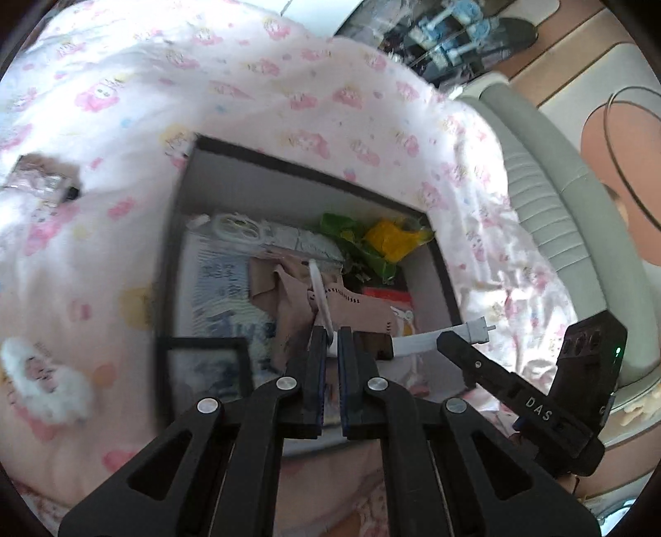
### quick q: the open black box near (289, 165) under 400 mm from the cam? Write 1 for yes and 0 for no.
1

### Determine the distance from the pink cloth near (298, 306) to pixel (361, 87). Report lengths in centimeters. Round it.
67 cm

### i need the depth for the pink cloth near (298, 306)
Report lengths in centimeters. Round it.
21 cm

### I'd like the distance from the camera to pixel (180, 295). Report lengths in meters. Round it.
0.18 m

